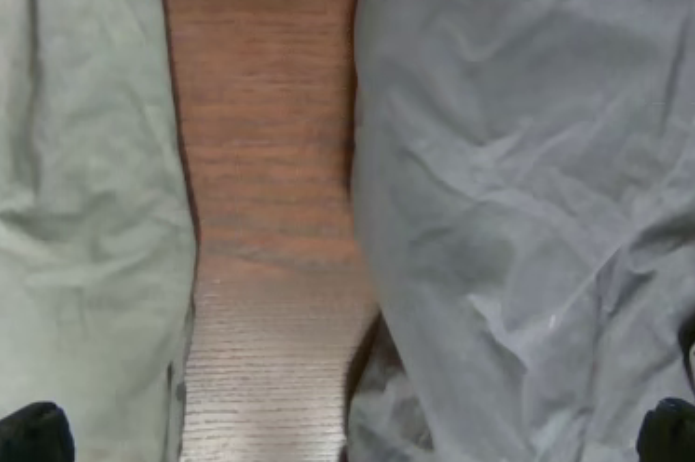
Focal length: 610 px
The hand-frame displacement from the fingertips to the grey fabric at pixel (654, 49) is 171 millimetres to the right, 7 millimetres up and 287 millimetres forward.
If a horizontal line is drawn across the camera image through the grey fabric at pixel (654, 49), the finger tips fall below it.
